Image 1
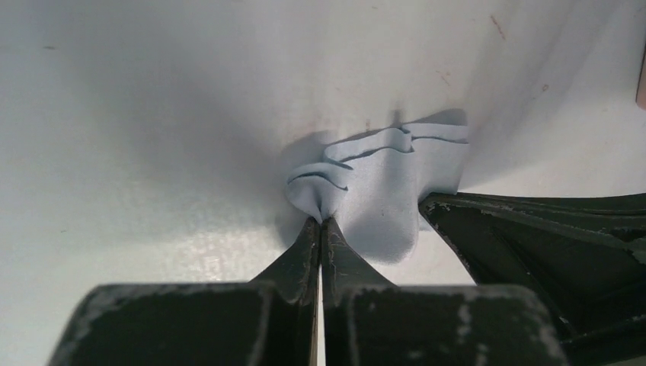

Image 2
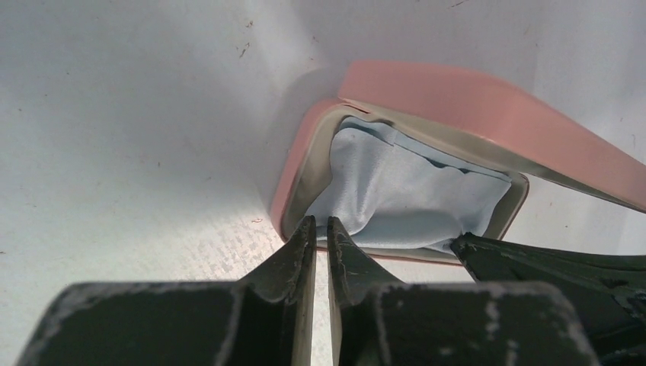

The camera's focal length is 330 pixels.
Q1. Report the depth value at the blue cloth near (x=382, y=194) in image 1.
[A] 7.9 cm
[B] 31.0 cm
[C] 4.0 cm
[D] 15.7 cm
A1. D

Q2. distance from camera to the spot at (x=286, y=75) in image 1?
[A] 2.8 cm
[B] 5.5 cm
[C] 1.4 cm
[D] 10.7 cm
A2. D

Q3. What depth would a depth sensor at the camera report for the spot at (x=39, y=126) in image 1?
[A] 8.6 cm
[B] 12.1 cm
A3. A

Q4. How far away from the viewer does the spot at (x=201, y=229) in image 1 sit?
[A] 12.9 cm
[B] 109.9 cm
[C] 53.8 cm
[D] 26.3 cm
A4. A

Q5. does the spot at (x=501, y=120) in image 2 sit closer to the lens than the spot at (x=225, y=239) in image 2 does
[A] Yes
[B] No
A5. A

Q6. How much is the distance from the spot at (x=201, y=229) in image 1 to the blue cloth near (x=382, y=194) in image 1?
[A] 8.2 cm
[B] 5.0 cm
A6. A

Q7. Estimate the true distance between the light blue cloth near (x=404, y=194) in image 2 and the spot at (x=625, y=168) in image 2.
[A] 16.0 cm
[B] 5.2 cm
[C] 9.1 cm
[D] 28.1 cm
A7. C

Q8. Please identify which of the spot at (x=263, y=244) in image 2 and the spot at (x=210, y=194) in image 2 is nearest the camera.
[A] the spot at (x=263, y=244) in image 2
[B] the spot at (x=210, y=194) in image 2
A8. B

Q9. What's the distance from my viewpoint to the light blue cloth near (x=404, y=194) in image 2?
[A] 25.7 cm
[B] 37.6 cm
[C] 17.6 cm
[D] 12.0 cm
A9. C

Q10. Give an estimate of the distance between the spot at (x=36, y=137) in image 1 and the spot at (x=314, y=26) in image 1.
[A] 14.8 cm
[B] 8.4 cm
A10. B

